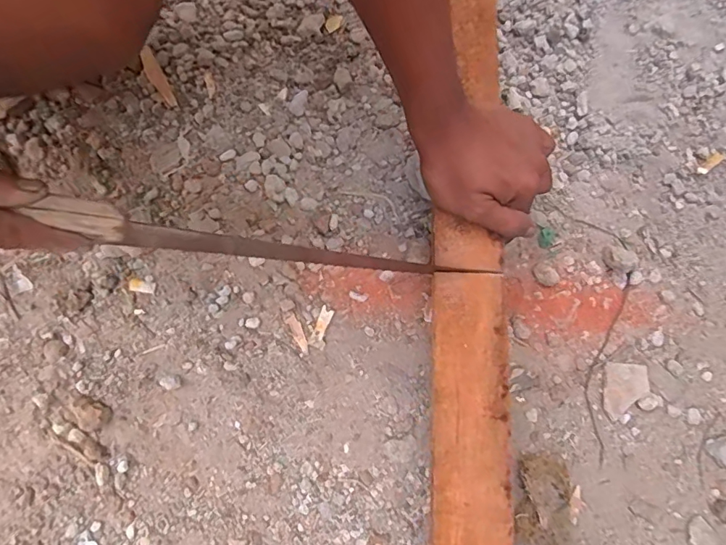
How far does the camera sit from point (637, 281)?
43.4 centimetres

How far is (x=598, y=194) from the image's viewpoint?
1.487 feet

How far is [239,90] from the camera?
0.479 meters

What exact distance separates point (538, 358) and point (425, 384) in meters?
0.104

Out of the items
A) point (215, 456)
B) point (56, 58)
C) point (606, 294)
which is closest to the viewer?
point (56, 58)

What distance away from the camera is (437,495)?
327 mm

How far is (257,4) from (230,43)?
0.057 metres

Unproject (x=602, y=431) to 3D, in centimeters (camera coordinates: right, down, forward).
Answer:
(20.7, 13.8, 40.1)

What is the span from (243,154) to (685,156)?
436mm

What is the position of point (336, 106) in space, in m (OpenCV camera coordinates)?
(-0.027, -0.167, 0.466)

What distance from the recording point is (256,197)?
44.7cm

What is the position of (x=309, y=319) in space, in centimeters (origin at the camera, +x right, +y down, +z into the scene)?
(-4.8, 4.2, 41.2)

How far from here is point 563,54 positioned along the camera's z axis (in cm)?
47.7

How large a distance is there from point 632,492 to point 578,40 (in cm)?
43.4

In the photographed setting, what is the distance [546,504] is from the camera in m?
0.363

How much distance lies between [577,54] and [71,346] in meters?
0.560

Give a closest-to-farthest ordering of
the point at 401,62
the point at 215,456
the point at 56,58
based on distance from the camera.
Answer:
the point at 56,58 < the point at 401,62 < the point at 215,456

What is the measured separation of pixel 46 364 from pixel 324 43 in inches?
16.09

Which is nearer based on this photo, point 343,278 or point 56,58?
point 56,58

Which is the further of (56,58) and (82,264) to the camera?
(82,264)

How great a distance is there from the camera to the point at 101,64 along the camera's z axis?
0.264 meters

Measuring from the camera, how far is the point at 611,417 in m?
0.403

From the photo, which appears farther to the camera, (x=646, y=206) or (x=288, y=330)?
(x=646, y=206)
